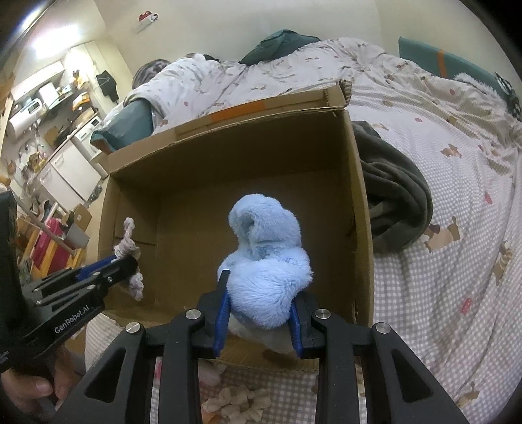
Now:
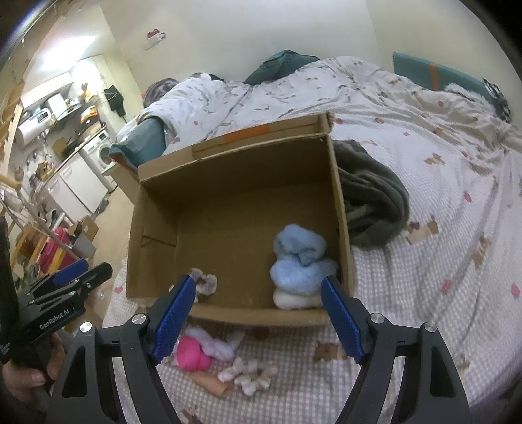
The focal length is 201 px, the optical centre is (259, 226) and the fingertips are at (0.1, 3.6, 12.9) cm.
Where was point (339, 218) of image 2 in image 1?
[359, 216]
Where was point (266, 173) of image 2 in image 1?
[259, 157]
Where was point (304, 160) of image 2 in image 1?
[310, 141]
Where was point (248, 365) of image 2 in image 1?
[236, 396]
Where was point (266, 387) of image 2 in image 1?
[257, 420]
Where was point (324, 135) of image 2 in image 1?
[337, 109]
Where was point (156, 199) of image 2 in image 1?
[129, 190]
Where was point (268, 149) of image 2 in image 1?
[264, 126]
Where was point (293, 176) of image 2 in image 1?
[294, 161]
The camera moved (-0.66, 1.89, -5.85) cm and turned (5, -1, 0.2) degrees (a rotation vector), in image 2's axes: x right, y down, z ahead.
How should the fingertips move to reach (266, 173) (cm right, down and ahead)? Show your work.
Match in image 1: (259, 157)
Lens distortion: small
Without the rotation = (259, 157) rotated by (-5, 1, -0.2) degrees = (262, 176)
Parallax in x = 262 − 266 = -4 px, too small to triangulate
Depth ≈ 26.2 cm
Right of the camera ≈ 0.9 cm
Down from the camera ≈ -7.1 cm
Offset = (right, down, depth) − fingertips = (0.9, -7.1, 26.2) − (0.1, 3.6, 12.9) = (0.8, -10.7, 13.3) cm
Between the fingers? no
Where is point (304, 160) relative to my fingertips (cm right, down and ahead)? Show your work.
Match in image 1: (310, 141)
Lens distortion: small
Without the rotation = (310, 141) rotated by (-5, 1, -0.2) degrees = (312, 160)
Parallax in x = 312 − 304 = 8 px, too small to triangulate
Depth ≈ 23.0 cm
Right of the camera ≈ 5.5 cm
Down from the camera ≈ -7.9 cm
Offset = (right, down, depth) − fingertips = (5.5, -7.9, 23.0) − (0.1, 3.6, 12.9) = (5.4, -11.5, 10.1) cm
Between the fingers? no
